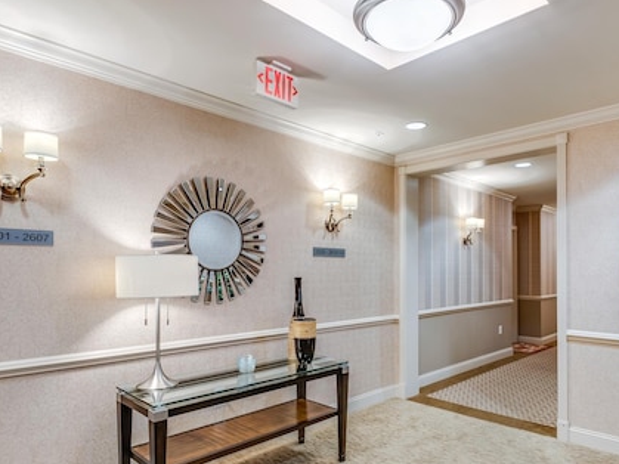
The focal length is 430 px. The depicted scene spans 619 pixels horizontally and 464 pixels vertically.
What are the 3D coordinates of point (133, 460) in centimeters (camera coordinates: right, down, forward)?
(-100, 131, 250)

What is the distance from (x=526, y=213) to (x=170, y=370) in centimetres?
665

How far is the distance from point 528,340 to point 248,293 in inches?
233

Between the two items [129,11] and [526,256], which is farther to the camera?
[526,256]

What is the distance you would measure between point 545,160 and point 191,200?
11.9 feet

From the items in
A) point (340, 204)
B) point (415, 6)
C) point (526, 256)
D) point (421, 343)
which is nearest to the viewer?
point (415, 6)

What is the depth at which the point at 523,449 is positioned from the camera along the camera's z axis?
2954mm

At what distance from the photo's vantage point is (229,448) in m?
2.38

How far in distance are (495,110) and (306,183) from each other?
1585 millimetres

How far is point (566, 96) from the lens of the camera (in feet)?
9.26

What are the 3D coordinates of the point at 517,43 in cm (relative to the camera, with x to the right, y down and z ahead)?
(109, -97, 220)

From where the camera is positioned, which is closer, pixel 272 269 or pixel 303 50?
pixel 303 50

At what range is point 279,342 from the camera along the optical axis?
339cm

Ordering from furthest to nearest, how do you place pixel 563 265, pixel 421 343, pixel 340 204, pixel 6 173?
pixel 421 343 > pixel 340 204 > pixel 563 265 > pixel 6 173

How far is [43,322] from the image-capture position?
2.42m

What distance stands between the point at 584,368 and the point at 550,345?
443 centimetres

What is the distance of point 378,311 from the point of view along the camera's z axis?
420 cm

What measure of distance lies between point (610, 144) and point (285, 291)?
2690mm

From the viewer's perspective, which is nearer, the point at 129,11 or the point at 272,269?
the point at 129,11

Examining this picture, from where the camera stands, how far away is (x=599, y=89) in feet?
8.84

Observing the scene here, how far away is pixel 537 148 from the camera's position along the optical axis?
3.41 meters

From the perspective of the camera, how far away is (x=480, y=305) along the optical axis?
18.5 ft

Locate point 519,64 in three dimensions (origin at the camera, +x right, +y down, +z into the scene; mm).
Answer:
(1203, -953, 2413)
